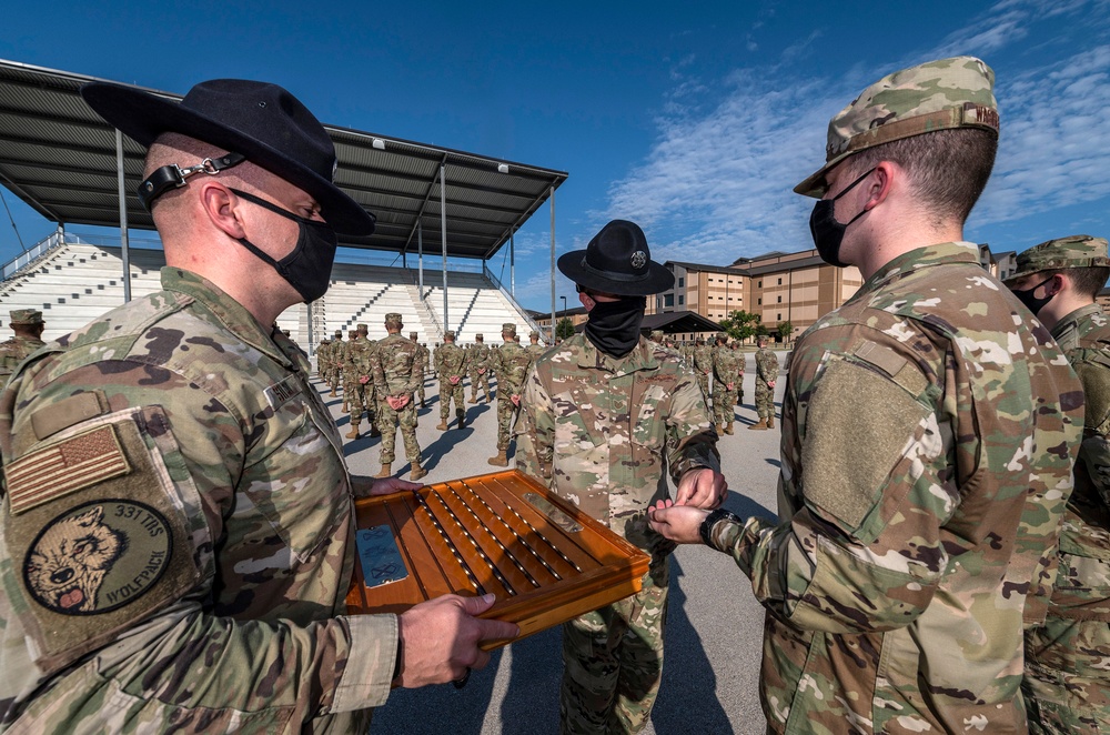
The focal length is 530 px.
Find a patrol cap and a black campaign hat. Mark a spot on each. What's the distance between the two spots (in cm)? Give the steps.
Patrol cap: pixel (909, 110), depth: about 63.7 cm
Black campaign hat: pixel (243, 134), depth: about 57.3 cm
Difference across the image: about 77.0 cm
Depth difference = 63.7 - 57.3 = 6.4 cm
Distance = sqrt(difference across the image^2 + depth difference^2) = sqrt(77.0^2 + 6.4^2) = 77.3 cm
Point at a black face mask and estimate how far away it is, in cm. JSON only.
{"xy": [303, 254], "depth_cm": 67.2}
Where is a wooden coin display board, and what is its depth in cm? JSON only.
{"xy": [498, 552], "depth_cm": 72.2}
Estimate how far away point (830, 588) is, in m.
0.56
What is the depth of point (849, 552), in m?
0.55
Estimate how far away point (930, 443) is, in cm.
54.4
